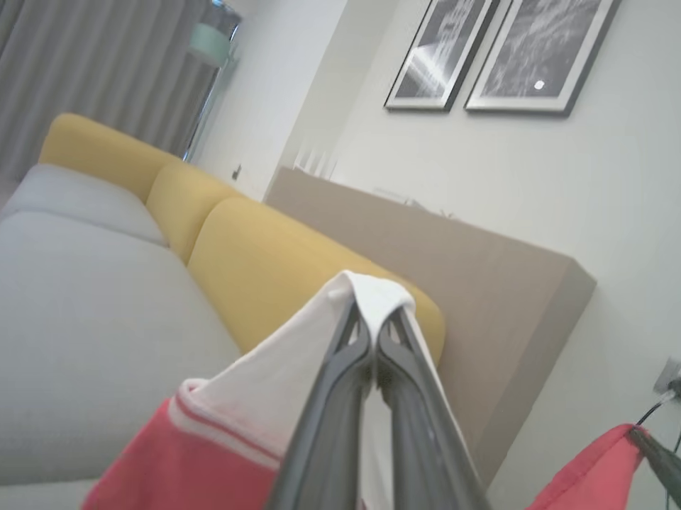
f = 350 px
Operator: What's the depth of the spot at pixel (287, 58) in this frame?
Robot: 7.3 feet or so.
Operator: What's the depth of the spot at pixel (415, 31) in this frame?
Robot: 5.9 feet or so.
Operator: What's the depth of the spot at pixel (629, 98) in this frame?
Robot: 3.1 feet or so.
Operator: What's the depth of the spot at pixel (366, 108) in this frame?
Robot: 6.3 feet or so.
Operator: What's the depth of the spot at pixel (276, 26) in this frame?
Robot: 8.4 feet or so.
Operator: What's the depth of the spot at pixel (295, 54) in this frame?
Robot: 7.0 feet or so.
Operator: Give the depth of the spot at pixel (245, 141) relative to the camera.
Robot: About 7.7 feet from the camera.
